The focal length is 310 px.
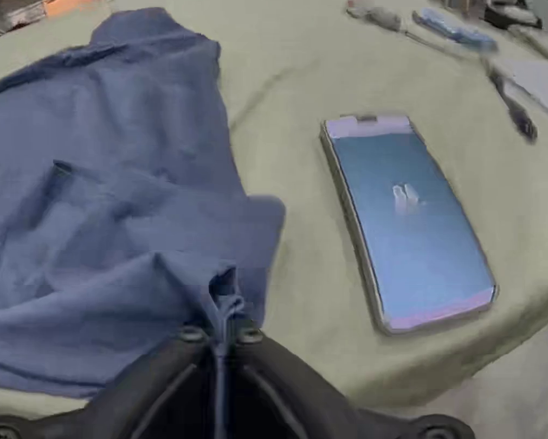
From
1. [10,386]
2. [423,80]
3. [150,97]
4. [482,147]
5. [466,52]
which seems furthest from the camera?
[466,52]

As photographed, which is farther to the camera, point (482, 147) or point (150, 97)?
point (150, 97)

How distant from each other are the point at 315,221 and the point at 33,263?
168mm

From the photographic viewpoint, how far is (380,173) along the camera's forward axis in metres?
0.191

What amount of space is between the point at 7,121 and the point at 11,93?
0.333 ft

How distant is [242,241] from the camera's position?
0.176 metres

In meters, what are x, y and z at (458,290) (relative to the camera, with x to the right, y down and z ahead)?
(0.098, 0.039, 0.144)

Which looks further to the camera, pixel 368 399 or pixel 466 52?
pixel 466 52

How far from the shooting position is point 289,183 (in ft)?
0.637

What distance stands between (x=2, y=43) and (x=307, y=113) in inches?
39.49

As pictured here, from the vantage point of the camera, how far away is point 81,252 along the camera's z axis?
0.150 meters

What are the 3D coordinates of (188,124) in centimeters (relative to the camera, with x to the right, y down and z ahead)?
(-6.3, -7.0, 21.4)

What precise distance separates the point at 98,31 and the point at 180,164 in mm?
354

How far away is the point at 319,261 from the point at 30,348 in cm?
18.5

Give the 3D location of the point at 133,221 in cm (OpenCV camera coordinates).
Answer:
(-8.0, 0.3, 16.4)

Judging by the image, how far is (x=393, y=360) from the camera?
13.0cm

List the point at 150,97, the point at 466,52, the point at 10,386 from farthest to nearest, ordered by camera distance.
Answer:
the point at 466,52
the point at 150,97
the point at 10,386

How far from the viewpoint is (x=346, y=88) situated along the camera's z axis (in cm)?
26.6

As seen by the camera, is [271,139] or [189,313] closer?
[189,313]

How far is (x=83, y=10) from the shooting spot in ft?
2.237

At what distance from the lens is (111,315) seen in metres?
0.160

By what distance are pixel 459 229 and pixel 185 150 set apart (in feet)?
0.594

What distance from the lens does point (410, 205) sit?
176 mm
